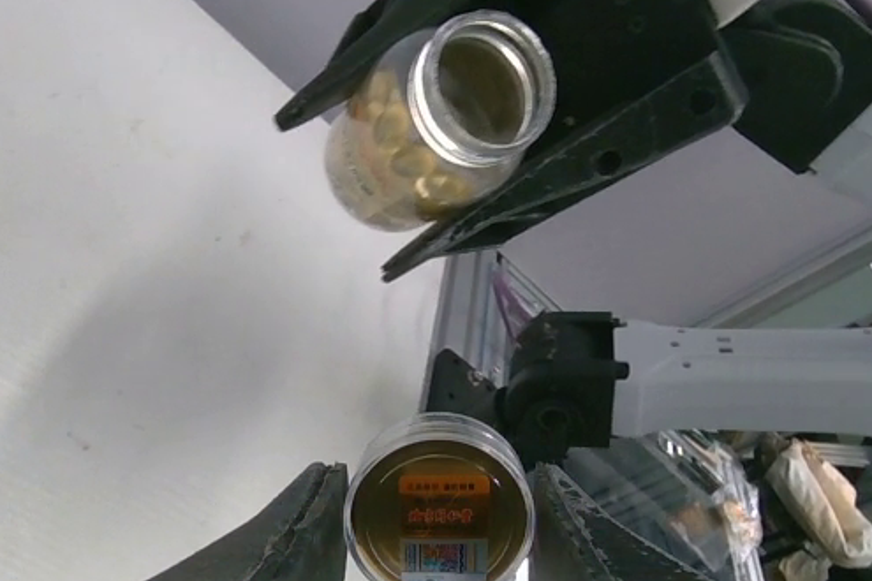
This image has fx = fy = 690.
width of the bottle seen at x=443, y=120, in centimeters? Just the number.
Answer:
4.8
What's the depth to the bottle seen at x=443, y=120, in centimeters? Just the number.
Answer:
17.3
